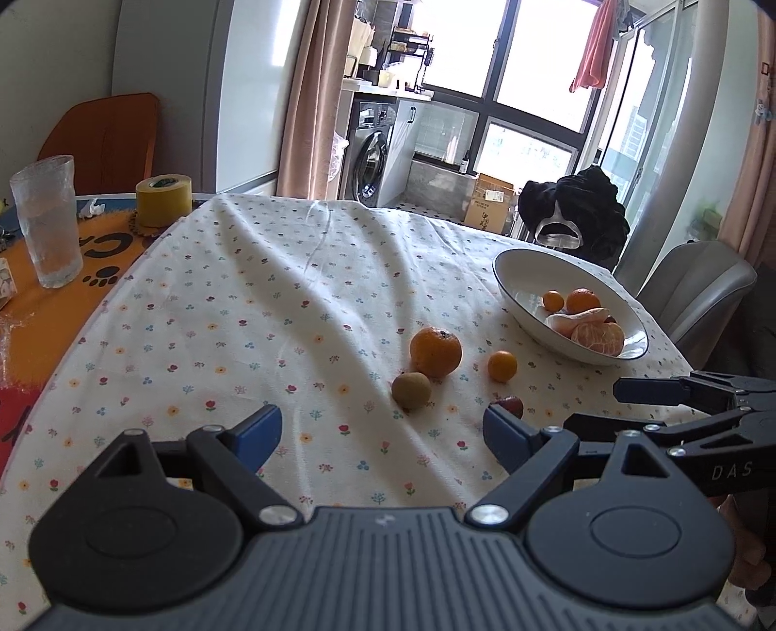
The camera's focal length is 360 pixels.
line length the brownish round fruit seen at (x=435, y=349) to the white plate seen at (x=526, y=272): 22.7 centimetres.
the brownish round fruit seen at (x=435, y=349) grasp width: 3.9 centimetres.
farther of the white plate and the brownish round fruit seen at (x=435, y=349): The white plate.
